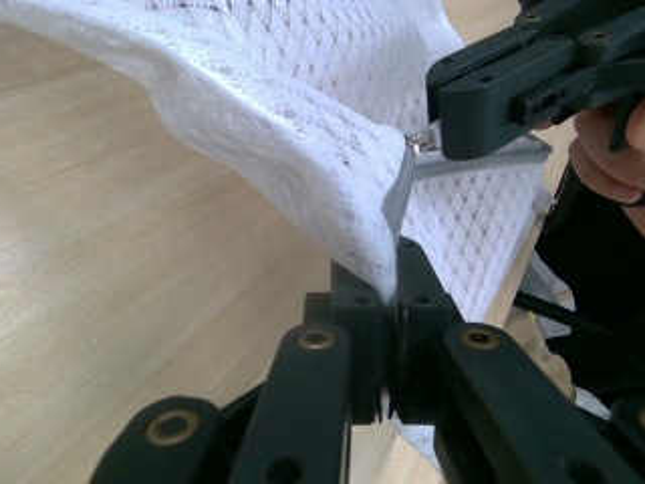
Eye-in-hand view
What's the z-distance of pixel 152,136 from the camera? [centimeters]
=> Maybe 13.8 cm.
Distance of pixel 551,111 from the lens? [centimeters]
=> Roughly 11.4 cm.
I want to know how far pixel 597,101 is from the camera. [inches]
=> 4.7 in from the camera.
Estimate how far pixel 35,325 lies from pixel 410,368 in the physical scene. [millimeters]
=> About 87 mm, straight-line.
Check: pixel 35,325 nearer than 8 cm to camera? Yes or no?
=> No.
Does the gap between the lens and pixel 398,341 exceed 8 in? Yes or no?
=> No.
